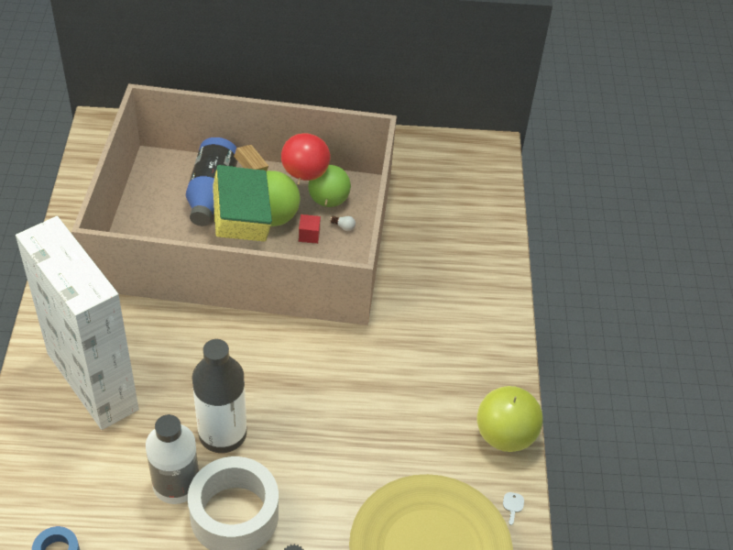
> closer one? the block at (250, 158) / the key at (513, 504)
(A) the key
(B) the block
A
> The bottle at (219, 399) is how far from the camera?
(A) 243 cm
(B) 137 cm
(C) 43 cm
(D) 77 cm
B
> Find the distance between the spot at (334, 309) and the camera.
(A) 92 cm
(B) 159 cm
B
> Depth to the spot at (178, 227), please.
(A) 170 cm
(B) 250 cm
A
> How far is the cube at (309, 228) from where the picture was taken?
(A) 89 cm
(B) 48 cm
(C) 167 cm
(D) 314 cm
C
